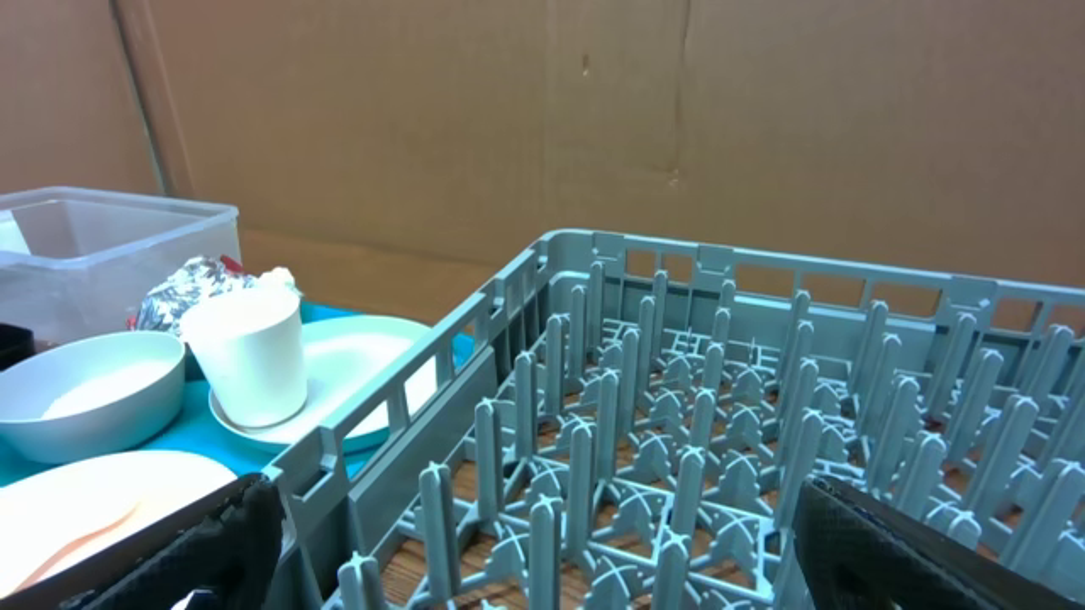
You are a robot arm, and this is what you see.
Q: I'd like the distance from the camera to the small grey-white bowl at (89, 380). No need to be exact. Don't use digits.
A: forty-three centimetres
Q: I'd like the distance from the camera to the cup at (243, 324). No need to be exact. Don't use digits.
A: thirty-seven centimetres
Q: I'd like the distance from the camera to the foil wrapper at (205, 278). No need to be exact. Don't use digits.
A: forty-seven centimetres
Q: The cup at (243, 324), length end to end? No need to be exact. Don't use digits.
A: ten centimetres
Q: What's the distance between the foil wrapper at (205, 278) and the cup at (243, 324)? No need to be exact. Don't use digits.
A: thirteen centimetres
